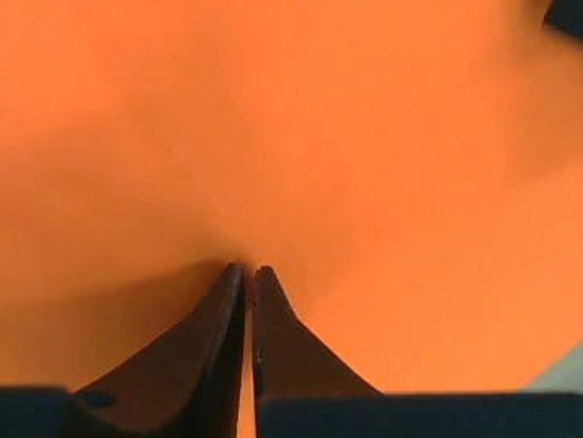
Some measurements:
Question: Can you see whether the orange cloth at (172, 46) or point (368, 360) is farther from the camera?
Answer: point (368, 360)

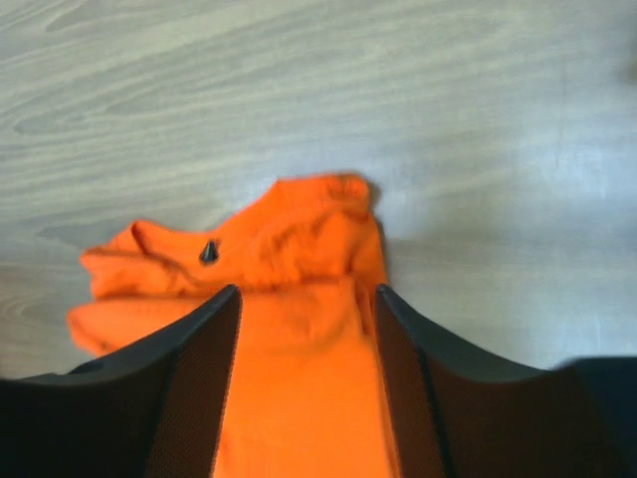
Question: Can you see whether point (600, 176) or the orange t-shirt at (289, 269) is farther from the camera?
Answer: orange t-shirt at (289, 269)

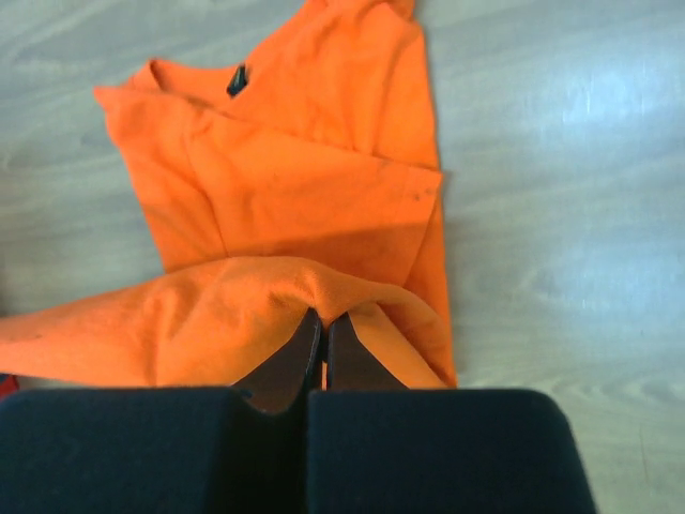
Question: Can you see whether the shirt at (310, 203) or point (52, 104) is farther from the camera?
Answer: point (52, 104)

